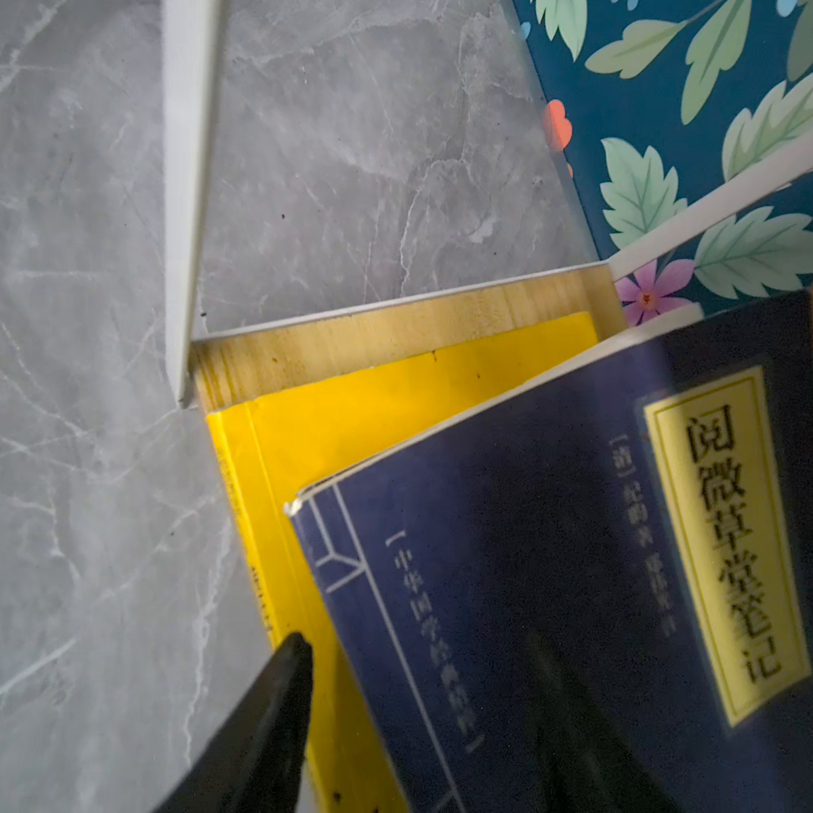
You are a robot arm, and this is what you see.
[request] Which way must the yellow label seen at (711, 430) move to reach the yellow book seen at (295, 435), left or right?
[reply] left
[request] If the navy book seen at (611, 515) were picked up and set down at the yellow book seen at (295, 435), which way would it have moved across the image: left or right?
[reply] left
